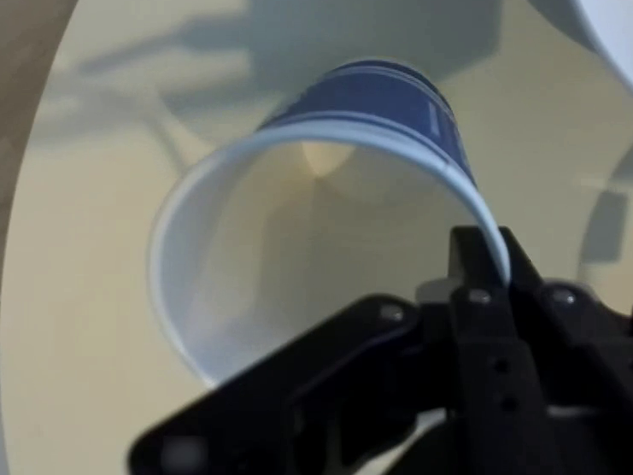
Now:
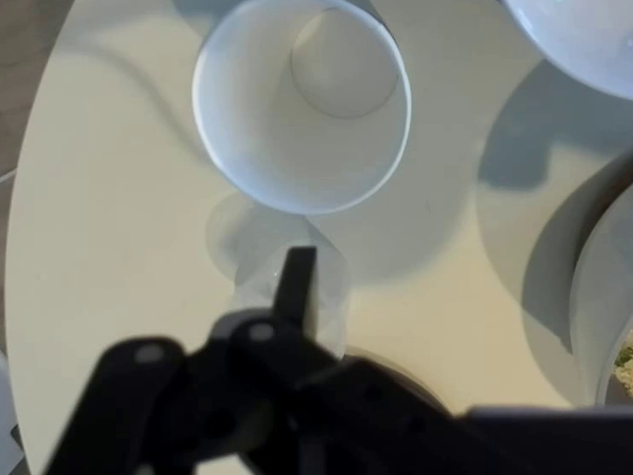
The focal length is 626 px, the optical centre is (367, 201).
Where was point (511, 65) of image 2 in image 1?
[614, 128]
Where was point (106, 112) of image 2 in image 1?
[96, 235]
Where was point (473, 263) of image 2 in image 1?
hidden
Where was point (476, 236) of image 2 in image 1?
hidden
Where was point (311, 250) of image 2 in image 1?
on the gripper
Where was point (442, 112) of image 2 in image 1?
[518, 201]
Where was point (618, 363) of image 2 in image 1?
out of view
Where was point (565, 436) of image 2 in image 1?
on the gripper
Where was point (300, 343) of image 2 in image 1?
on the gripper
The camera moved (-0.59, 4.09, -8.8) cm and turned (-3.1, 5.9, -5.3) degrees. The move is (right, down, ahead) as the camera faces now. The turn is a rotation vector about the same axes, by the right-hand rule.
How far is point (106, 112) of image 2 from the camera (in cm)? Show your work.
Same point in image 1: (96, 235)
Lens distortion: small
Without the rotation = (96, 235) rotated by (3.1, -5.9, 5.3) degrees = (15, 172)
Disparity in x = 15 - 106 = -91 px
Pixels from centre = 15 - 367 = -352 px
Depth = (focal length × move right - pixels from centre × move ahead) / disparity = (626 × (-0.59) - (-352) × (-8.8)) / (-91) = (-369.34 - 3097.6) / (-91) = -3466.94 / (-91) = 38.1 cm
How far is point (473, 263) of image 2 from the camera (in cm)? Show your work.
Same point in image 1: hidden, so can't triangulate
Estimated depth ≈ 38.7 cm
